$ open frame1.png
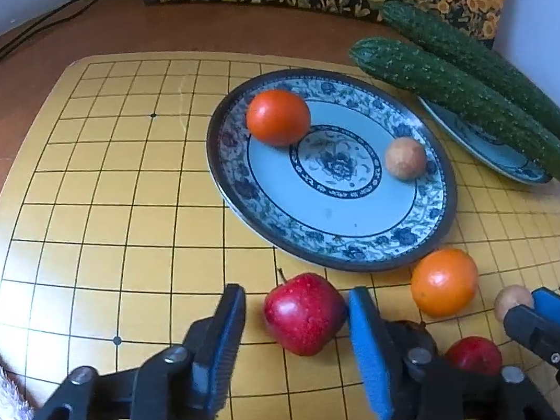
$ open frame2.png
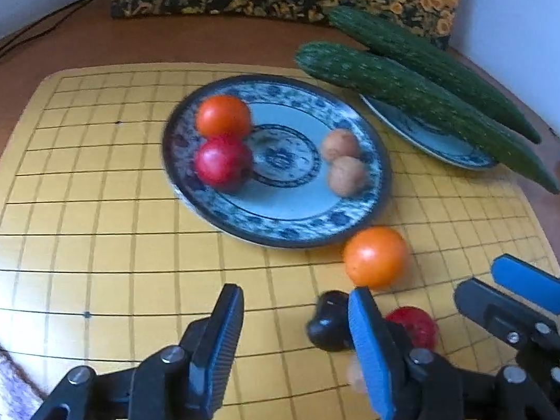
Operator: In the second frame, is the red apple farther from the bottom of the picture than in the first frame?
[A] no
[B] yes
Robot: B
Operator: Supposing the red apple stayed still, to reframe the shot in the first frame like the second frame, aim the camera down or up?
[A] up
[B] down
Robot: B
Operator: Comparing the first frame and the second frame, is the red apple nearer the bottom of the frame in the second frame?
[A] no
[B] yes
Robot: A
